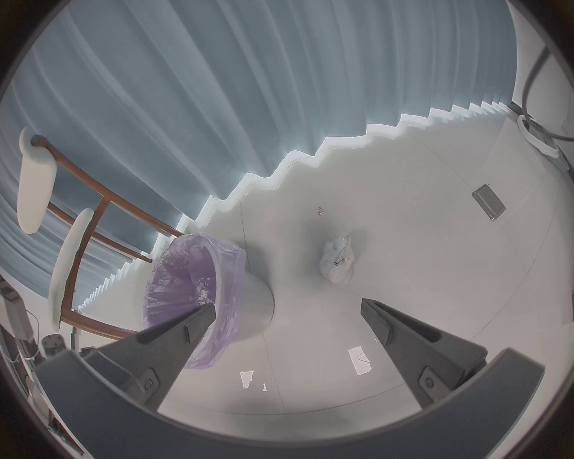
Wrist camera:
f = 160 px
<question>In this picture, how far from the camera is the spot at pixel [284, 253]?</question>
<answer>Somewhere near 47.0 cm.</answer>
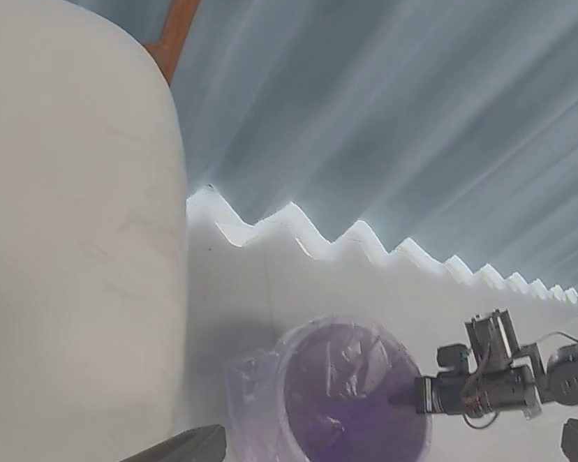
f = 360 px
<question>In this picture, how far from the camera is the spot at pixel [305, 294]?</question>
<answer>Somewhere near 80.1 cm.</answer>
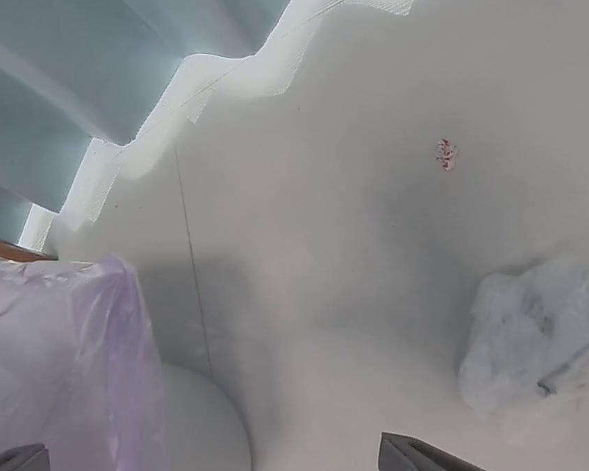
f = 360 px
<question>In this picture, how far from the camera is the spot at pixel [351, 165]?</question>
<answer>Somewhere near 35.1 cm.</answer>
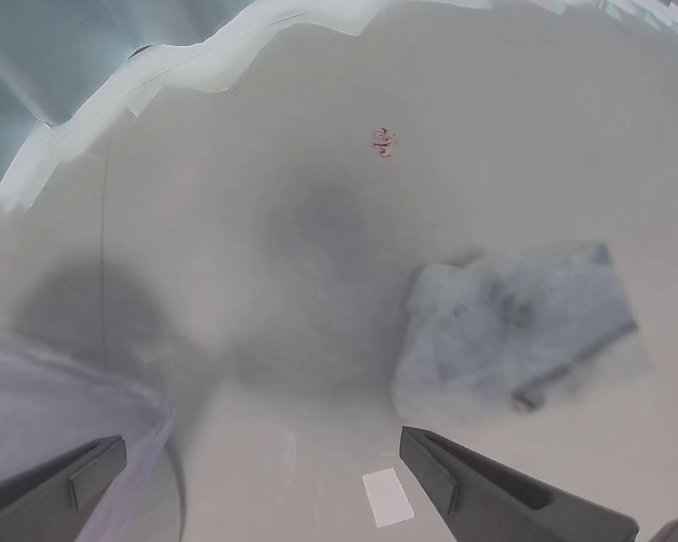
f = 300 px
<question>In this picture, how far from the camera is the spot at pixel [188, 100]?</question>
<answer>Somewhere near 29.7 cm.</answer>
